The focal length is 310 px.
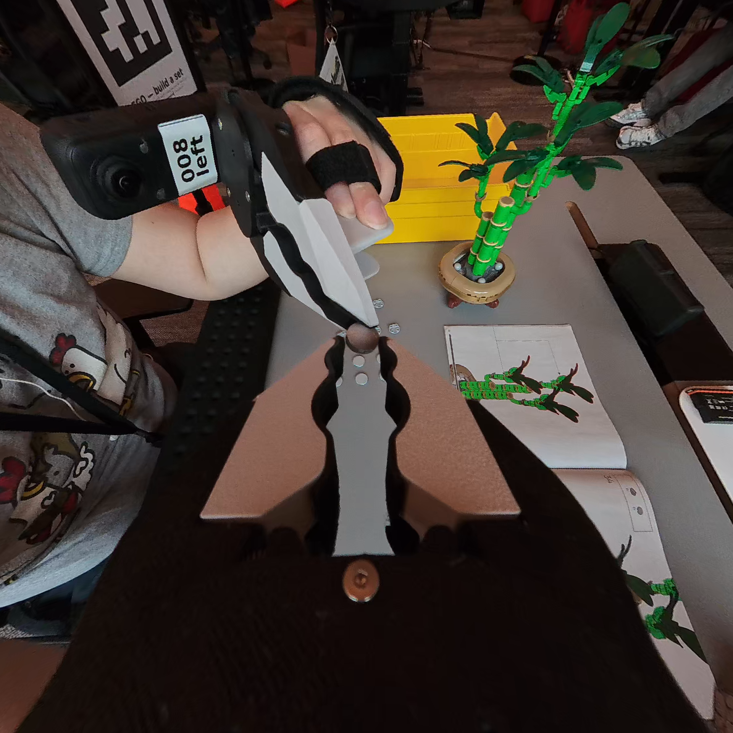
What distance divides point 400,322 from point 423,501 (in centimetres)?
38.8

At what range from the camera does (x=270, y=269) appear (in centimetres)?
20.6

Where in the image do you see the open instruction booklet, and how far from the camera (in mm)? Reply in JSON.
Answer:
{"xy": [531, 396], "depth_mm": 378}

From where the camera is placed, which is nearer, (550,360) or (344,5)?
(550,360)

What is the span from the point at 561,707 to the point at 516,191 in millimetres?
397

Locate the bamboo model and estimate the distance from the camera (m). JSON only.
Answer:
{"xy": [491, 238], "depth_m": 0.359}

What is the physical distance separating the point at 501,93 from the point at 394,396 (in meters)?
3.26

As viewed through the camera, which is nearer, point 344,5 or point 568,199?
point 568,199

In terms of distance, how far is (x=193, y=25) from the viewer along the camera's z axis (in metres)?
2.85

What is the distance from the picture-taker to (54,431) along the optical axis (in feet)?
0.92

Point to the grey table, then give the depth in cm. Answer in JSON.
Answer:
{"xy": [555, 293], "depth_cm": 46.2}

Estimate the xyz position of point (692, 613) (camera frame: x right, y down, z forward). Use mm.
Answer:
(291, 220, 274)

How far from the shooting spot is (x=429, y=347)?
16.55 inches

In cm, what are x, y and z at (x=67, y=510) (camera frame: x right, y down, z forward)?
(-29.7, 14.3, 30.5)

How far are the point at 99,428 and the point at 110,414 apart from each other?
19 mm

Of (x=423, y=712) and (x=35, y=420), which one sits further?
(x=35, y=420)

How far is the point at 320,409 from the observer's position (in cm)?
9.7

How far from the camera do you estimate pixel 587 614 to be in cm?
4.9

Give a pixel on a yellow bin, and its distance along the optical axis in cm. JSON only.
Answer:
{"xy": [428, 206], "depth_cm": 45.9}

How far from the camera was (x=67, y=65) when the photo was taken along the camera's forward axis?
1.58 m

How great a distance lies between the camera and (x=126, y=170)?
16.3 cm
